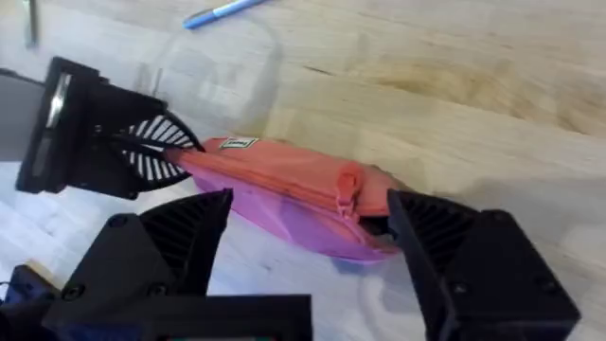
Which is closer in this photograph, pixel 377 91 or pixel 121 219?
pixel 121 219

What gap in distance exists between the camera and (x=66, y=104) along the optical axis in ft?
0.826

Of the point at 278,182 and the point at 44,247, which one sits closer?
the point at 278,182

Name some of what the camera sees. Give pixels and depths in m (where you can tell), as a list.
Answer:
- bag (283, 180): 0.265 m
- blue pen (222, 11)

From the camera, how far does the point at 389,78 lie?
332mm

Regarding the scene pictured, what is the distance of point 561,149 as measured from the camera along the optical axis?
0.274 metres

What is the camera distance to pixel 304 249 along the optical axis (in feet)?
1.143

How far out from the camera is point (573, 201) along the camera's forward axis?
0.267 meters

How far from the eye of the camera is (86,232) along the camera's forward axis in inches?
18.52

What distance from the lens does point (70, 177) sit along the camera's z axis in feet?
0.879

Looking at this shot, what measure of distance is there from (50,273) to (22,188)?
0.319m

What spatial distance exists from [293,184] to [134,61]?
0.339 metres

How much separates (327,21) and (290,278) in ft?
0.886

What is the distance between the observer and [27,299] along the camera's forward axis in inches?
19.33

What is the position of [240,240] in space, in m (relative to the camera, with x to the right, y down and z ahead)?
(-0.072, 0.082, 0.377)

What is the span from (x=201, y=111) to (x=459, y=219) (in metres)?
0.342

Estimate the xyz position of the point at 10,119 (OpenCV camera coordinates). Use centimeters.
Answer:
(-19.4, -3.0, 22.6)
